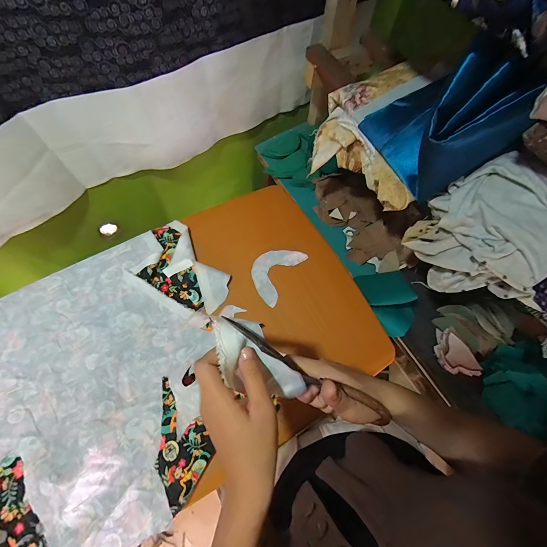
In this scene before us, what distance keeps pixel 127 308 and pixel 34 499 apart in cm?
30.8

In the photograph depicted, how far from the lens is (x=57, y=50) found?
0.491 meters

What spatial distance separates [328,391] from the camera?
0.239 metres

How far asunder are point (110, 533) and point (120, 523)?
1.6 cm

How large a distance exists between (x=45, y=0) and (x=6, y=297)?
0.499m

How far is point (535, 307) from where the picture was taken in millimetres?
440

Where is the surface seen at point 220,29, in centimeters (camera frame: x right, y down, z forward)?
(-10.8, -49.6, 59.2)

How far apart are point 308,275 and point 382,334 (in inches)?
7.28

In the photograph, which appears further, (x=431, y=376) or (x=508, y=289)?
(x=431, y=376)

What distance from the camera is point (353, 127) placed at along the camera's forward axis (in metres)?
0.516

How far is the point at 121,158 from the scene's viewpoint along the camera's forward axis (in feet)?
2.366

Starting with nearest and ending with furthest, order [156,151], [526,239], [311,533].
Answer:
1. [311,533]
2. [526,239]
3. [156,151]

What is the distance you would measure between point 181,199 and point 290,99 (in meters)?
0.457

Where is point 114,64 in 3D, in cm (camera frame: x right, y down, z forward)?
(-29.3, -38.5, 53.7)

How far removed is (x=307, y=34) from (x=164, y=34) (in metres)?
0.368

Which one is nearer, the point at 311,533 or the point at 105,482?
the point at 311,533

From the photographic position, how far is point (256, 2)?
0.592 m

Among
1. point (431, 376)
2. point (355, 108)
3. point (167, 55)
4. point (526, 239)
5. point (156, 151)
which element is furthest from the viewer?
point (156, 151)

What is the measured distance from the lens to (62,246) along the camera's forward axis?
2.813ft

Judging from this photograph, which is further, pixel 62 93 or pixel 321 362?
pixel 62 93

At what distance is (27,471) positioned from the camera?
453mm

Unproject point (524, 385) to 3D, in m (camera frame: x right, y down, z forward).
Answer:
(0.519, 0.232, 0.602)

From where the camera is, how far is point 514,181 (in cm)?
41.1
